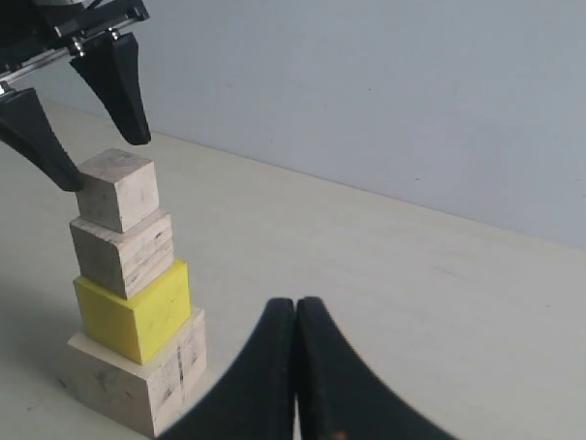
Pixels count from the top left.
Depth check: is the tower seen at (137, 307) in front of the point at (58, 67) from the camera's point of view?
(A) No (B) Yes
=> (B) Yes
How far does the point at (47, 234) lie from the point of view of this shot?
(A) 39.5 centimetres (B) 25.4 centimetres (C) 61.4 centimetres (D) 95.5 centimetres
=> (C) 61.4 centimetres
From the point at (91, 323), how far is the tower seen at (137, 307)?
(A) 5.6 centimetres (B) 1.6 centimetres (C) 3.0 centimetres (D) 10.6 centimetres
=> (A) 5.6 centimetres
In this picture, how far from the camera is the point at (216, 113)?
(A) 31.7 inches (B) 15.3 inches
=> (A) 31.7 inches
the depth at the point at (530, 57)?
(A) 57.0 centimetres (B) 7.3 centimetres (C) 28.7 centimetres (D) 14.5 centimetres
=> (A) 57.0 centimetres
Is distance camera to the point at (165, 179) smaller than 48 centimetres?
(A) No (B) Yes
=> (A) No
